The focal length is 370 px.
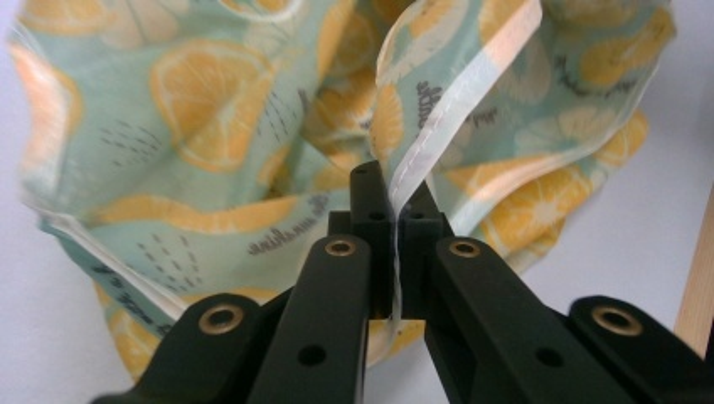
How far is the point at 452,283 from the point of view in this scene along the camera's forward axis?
2.62 inches

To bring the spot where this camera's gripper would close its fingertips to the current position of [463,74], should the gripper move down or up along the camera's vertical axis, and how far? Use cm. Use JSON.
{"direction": "up", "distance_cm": 2.6}

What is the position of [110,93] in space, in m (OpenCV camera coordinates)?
(-0.077, -0.034, 0.113)

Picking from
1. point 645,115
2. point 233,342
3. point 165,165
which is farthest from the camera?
point 645,115

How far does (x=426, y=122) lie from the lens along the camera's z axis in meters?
0.090

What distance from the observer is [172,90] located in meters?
0.124

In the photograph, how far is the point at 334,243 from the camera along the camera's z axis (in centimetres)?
7.9

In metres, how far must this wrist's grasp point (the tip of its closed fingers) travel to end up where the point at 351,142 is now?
0.051

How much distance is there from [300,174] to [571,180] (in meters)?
0.113

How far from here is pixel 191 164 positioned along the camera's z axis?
126 millimetres

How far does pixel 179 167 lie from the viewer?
12.3 centimetres

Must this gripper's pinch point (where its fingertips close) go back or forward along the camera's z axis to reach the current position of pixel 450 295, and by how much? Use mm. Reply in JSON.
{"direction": "back", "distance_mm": 40}

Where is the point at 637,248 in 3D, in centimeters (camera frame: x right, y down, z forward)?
(13.7, 2.2, 17.7)

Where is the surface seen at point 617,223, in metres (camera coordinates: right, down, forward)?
(0.130, 0.010, 0.181)

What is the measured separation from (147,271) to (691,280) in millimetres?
230

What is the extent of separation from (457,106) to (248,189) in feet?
0.243

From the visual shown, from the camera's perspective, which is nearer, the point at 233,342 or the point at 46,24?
the point at 233,342

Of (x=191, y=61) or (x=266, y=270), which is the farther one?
(x=191, y=61)

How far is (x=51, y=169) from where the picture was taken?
9.2 cm

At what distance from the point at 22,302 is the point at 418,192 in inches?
5.44

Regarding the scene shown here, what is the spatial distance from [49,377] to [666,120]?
1.050 feet

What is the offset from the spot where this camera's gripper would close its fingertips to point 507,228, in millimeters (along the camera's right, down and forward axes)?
(53, 15, 33)

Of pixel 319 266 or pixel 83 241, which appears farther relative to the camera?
pixel 83 241

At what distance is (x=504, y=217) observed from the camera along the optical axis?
142mm

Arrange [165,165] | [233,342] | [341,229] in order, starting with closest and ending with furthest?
[233,342]
[341,229]
[165,165]

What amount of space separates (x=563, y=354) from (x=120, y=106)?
130 mm

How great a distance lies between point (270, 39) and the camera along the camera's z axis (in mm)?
149
